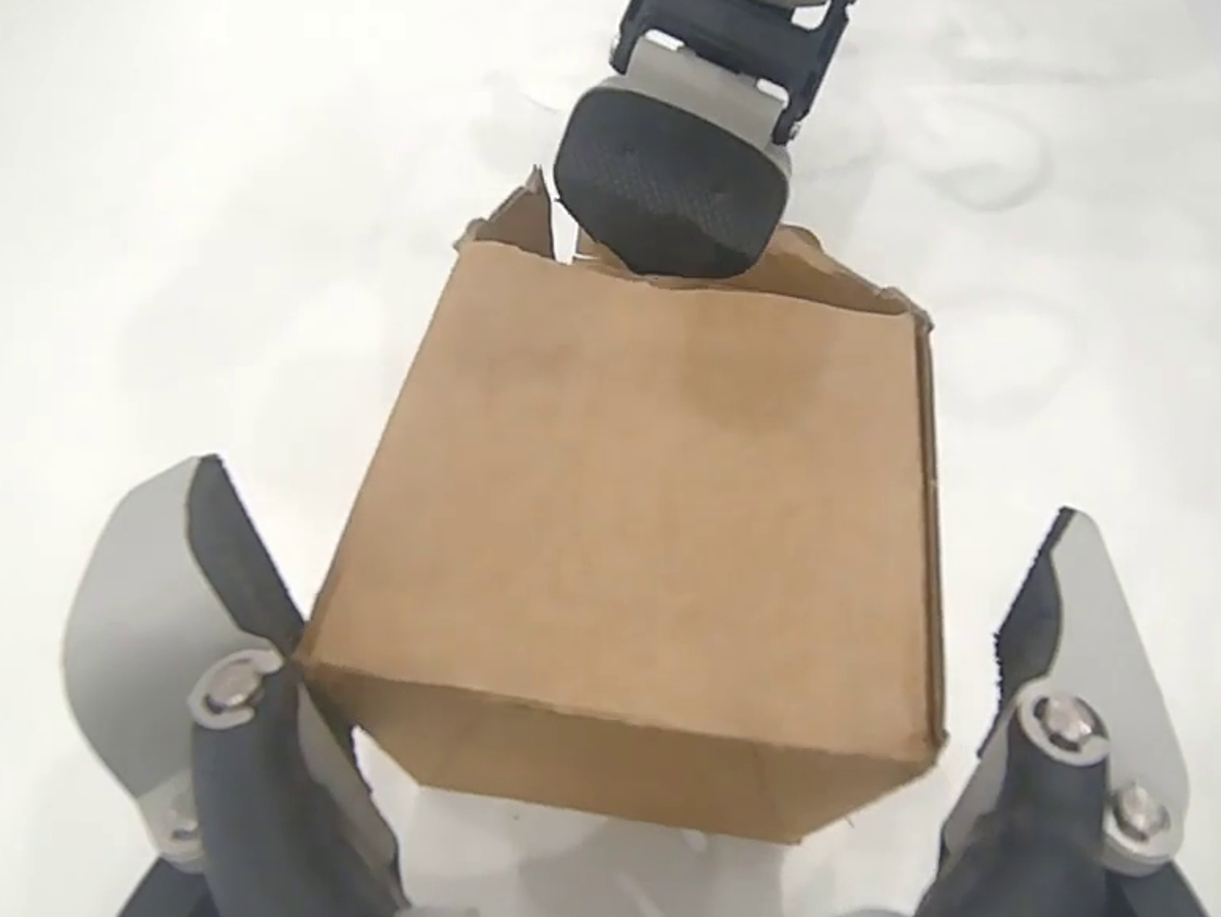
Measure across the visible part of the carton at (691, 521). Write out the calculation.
True span: about 8.1 cm
Edge pixels: (373, 460), (938, 569)
Span in pixels = sqrt((938 - 373)^2 + (569 - 460)^2) = 575 px
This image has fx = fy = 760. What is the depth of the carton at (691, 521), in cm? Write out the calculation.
Distance from the camera = focal length * true span / span in pixels = 760 * 8.1 / 575 = 10.7 cm
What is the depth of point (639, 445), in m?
0.110
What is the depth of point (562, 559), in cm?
10.0
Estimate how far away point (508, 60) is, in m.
0.307
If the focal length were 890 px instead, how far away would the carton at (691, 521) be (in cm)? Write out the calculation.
Distance from the camera = focal length * true span / span in pixels = 890 * 8.1 / 575 = 12.5 cm
